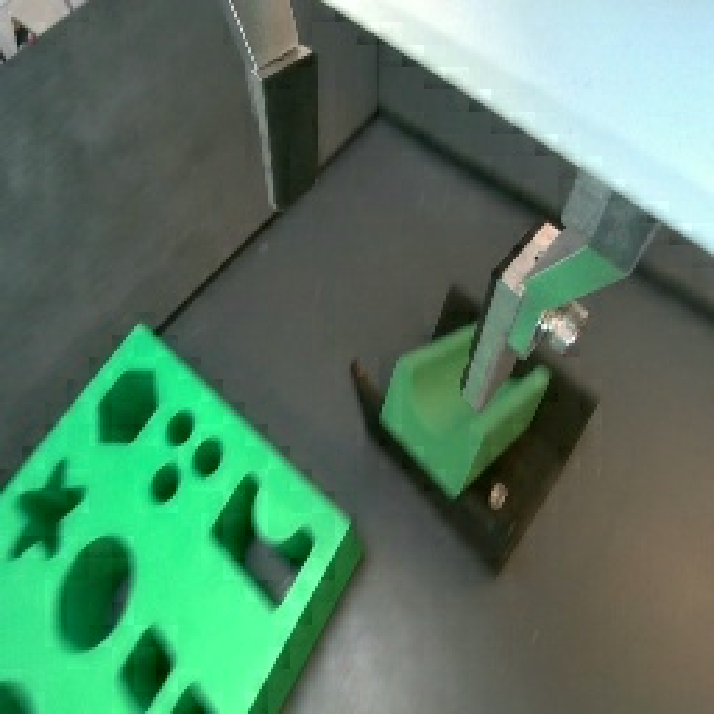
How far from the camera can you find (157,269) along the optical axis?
416 mm

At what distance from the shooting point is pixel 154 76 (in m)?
0.405

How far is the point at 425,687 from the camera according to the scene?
0.866ft

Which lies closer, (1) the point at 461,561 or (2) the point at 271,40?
(2) the point at 271,40

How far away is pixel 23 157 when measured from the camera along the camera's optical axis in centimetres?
37.1

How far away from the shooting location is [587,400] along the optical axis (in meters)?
0.282

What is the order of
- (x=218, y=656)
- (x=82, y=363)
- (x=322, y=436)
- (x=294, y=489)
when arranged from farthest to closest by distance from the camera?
(x=82, y=363)
(x=322, y=436)
(x=294, y=489)
(x=218, y=656)

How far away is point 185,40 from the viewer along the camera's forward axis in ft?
1.355

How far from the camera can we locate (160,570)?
27.3 cm

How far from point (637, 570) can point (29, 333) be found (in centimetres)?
48.6

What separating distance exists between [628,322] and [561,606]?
17.6cm

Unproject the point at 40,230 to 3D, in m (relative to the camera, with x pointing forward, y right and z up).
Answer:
(0.378, -0.269, 0.085)

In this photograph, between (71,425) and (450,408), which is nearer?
(450,408)

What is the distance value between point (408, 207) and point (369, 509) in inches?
9.11

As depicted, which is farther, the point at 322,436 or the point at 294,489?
the point at 322,436

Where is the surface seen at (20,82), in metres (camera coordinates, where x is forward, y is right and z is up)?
(0.368, -0.278, 0.177)

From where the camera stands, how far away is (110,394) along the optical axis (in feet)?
1.130

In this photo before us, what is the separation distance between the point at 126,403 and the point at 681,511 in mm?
407

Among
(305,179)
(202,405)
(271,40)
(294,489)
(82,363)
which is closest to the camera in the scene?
(271,40)

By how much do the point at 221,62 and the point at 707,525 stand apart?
0.484m

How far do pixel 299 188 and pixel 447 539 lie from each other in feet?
0.692

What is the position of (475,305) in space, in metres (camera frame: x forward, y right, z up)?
(0.328, 0.095, 0.031)

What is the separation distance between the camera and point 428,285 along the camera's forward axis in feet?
1.276
